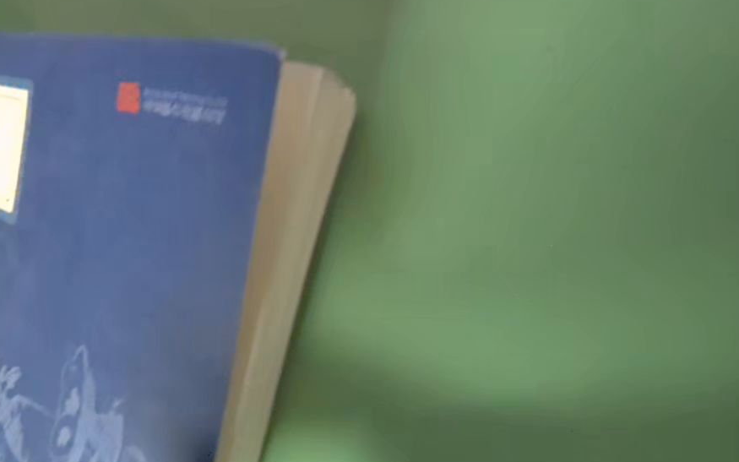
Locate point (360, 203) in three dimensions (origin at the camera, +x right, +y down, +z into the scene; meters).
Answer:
(-0.003, -0.005, 0.118)

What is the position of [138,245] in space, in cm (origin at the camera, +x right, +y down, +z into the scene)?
(-4.6, 0.3, 10.7)

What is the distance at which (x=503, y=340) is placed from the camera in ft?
0.35

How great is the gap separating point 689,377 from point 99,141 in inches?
4.22

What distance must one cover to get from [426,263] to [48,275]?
8.2cm

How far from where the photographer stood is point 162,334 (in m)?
0.10

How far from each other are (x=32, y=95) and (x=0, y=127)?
0.62 inches

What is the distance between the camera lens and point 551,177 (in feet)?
0.35

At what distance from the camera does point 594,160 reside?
10.6 centimetres

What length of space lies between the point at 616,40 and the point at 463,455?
0.225 feet

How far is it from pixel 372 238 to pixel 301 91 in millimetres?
31

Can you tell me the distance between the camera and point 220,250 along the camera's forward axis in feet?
0.32

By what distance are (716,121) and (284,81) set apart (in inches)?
2.52

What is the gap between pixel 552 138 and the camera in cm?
10.9

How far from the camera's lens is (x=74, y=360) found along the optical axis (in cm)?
11.2

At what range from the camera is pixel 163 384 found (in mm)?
102

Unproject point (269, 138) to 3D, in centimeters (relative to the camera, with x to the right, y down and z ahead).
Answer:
(-1.7, -1.5, 9.6)

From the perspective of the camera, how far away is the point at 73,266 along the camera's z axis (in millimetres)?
114
